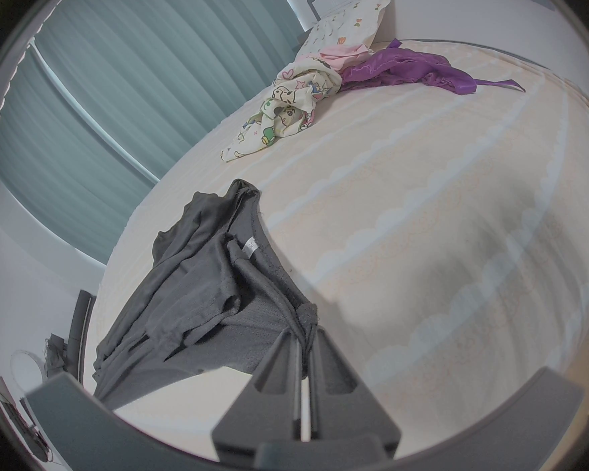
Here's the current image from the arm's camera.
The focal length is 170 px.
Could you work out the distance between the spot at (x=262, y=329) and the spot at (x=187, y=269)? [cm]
14.0 centimetres
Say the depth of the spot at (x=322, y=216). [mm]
153 millimetres
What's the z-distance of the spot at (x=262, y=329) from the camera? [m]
0.114 metres
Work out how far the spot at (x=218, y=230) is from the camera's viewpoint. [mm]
206 millimetres
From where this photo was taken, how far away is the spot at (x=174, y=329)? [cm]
14.4 centimetres
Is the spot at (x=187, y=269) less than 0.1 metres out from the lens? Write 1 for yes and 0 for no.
0
